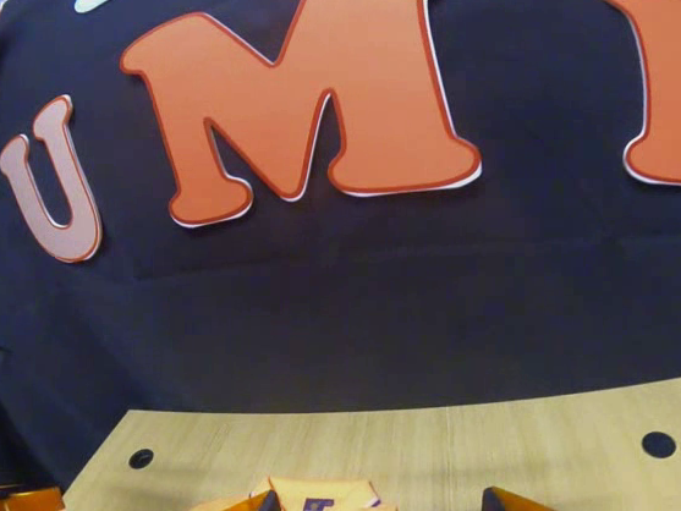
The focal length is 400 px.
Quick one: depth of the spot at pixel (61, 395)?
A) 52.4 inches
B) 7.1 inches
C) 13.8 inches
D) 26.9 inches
D) 26.9 inches
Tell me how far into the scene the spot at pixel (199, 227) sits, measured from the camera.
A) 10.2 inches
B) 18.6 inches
B) 18.6 inches
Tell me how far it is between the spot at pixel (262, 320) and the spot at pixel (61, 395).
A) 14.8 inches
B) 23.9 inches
B) 23.9 inches
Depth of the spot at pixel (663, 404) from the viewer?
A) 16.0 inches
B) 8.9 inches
A) 16.0 inches
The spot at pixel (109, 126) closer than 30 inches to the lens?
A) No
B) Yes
B) Yes
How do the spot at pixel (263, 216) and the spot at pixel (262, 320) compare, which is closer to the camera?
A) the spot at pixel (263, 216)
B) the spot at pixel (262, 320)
A) the spot at pixel (263, 216)
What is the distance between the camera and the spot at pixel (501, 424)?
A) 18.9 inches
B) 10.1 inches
A) 18.9 inches
